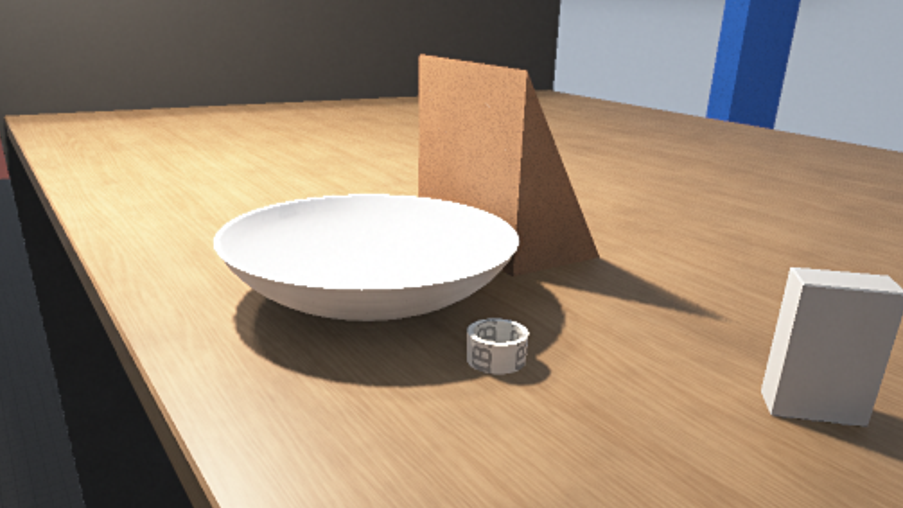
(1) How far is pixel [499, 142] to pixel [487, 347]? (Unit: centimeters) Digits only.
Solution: 17.7
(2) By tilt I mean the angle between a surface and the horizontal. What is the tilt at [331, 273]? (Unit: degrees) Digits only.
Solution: 2
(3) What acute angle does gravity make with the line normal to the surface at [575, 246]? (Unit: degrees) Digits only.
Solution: 90
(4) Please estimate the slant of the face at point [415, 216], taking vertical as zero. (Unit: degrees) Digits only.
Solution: 37
